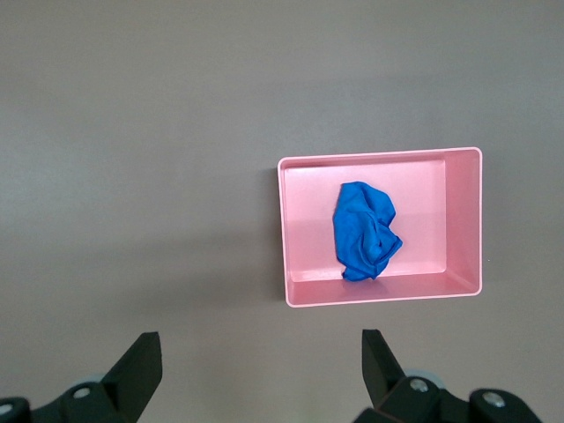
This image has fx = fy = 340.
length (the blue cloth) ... 17.2 cm
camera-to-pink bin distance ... 62.3 cm
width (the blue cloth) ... 9.5 cm
